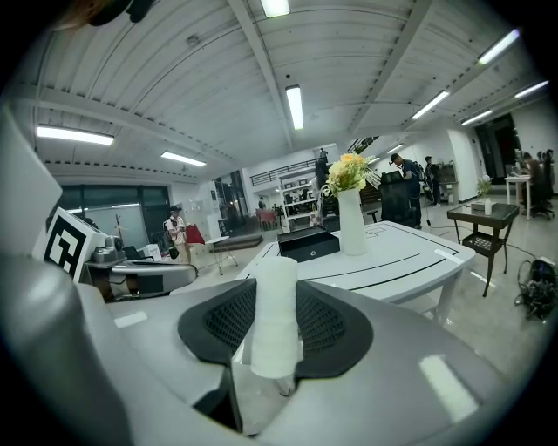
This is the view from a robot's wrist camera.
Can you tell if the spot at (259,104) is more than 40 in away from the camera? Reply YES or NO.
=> YES
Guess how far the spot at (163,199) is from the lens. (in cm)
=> 357.4 cm
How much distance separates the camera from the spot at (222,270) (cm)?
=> 256.5 cm
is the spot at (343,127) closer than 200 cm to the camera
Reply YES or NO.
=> NO
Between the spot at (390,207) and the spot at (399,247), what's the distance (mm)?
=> 1835 mm
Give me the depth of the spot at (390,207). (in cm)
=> 164.6 cm
